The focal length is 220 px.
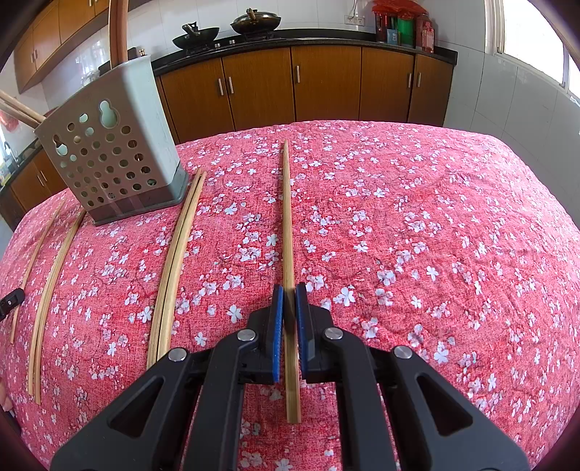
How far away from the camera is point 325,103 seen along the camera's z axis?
1.144 m

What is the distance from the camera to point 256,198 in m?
0.185

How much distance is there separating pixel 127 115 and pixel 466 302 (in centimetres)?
27.0

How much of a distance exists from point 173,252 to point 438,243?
19.4 cm

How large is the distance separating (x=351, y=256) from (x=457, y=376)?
104 mm

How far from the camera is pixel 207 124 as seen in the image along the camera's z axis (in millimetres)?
1151

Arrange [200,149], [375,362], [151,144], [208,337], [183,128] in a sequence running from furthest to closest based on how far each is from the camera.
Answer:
[183,128], [200,149], [151,144], [208,337], [375,362]

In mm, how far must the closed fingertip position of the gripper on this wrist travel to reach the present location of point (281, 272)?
17

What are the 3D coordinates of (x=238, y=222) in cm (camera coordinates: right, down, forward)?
(-3.9, -1.0, 16.8)

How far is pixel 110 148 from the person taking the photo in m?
0.130

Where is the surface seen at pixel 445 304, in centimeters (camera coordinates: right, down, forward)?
(9.5, 4.2, 10.8)

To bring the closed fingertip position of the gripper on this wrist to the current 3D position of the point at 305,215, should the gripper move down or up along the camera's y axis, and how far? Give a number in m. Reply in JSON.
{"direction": "up", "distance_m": 0.051}

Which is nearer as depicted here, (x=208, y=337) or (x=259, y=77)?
(x=208, y=337)

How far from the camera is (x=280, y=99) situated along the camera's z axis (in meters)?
1.104

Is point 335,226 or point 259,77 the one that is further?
point 259,77

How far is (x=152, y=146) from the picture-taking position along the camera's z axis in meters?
0.145

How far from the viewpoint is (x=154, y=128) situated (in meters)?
0.144

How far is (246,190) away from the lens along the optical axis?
19.3 centimetres

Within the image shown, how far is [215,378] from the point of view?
2.03 inches

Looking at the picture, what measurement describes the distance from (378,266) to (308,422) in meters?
0.099

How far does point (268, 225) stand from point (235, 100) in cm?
121.1

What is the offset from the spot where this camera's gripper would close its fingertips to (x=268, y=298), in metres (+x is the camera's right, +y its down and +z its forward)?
(-0.013, 0.000, -0.003)

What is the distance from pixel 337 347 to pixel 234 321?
7.0cm

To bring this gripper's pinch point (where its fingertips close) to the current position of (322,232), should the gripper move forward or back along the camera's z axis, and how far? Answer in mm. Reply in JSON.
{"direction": "forward", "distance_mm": 28}

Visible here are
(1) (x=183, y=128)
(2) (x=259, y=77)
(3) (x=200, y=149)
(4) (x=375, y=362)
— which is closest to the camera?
(4) (x=375, y=362)

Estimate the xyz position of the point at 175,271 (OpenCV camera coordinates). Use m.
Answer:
(-0.076, 0.024, 0.136)

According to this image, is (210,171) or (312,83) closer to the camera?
(210,171)
